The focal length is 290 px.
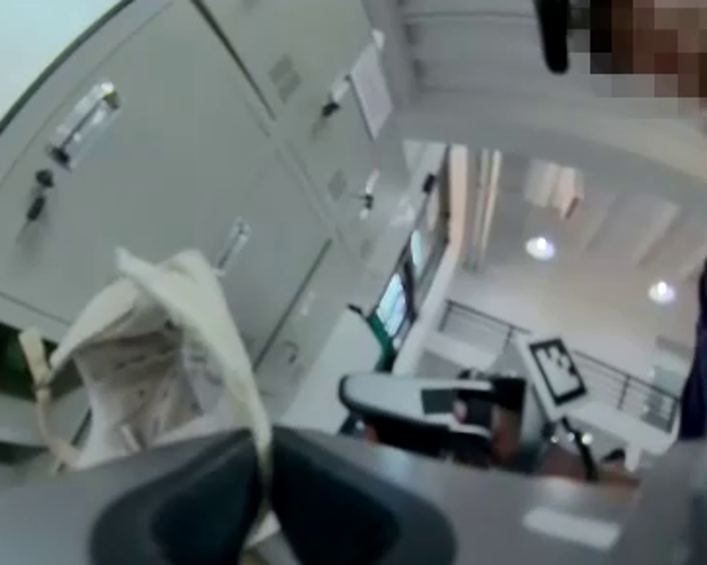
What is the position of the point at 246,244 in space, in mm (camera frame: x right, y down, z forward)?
(-186, -69, 490)

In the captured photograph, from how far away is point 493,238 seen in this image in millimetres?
6348

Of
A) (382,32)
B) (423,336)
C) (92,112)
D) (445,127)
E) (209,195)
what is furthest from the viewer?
(423,336)

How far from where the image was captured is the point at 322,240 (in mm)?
709

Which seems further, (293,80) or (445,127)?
(445,127)

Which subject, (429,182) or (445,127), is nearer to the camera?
(445,127)

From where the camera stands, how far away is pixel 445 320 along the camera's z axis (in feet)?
21.21

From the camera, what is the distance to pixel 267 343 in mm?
647

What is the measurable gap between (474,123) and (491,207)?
4.12 metres

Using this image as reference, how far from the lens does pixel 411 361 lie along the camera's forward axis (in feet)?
19.21

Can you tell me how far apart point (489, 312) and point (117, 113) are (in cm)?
681.3

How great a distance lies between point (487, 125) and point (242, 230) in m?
1.67

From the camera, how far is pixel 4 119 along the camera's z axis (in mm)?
129

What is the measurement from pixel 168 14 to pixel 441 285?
627.8 centimetres

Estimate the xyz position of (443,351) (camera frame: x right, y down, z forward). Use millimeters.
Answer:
(1891, 1413, 6234)

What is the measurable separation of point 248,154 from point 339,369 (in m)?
0.78

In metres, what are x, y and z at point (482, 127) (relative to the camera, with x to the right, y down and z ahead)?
(0.773, -0.864, 1.610)

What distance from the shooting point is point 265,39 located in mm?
379

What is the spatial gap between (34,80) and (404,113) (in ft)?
6.32

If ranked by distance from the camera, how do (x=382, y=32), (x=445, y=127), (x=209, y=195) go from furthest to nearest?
1. (x=445, y=127)
2. (x=382, y=32)
3. (x=209, y=195)

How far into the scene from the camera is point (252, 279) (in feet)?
1.75

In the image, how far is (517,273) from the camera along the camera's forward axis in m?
6.42

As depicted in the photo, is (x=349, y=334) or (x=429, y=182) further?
(x=429, y=182)
